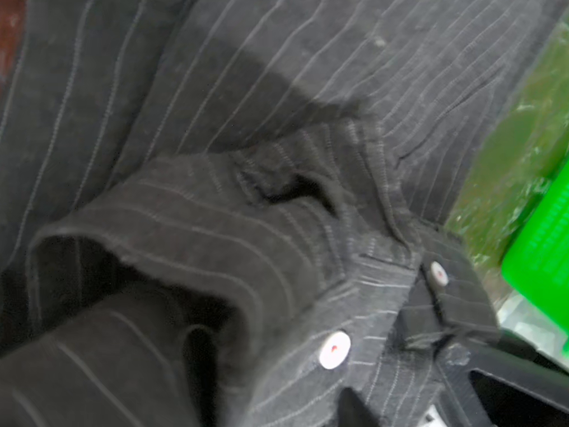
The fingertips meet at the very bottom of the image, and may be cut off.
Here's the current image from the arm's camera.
Along the approach direction, how far must the gripper still advance to reach the white button at (x=336, y=345), in meters? Leave out the unit.
Answer: 0.025
Lateral offset, tool tip to the pinstripe cloth at (x=258, y=0), in meters?
Answer: right 0.006
Please tell me the depth of the pinstripe cloth at (x=258, y=0) as seen from the camera. (in meters) Leave out the unit.
Answer: 0.106
Relative to the hand, does the white button at (x=336, y=345) fall on the left or right?
Answer: right
